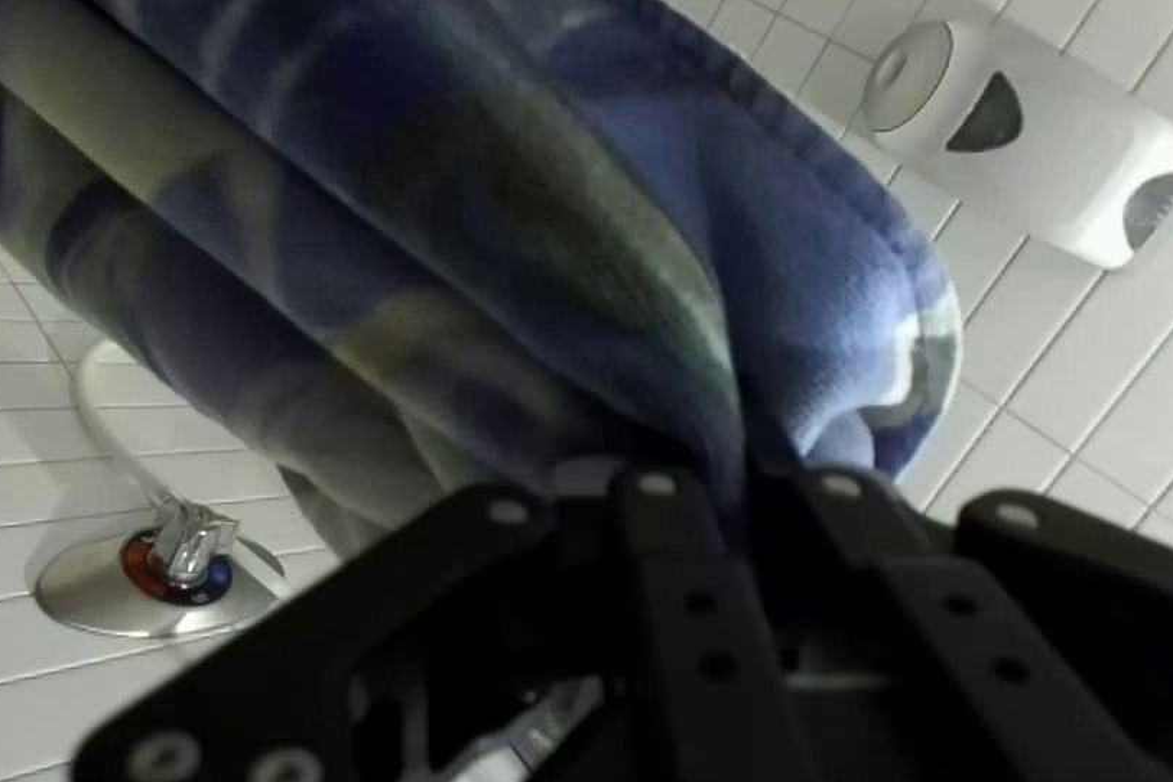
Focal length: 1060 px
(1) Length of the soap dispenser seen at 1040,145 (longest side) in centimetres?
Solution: roughly 28.1 centimetres
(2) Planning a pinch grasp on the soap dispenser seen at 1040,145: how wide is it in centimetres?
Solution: roughly 14.2 centimetres
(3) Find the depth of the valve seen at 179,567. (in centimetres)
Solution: roughly 83.7 centimetres
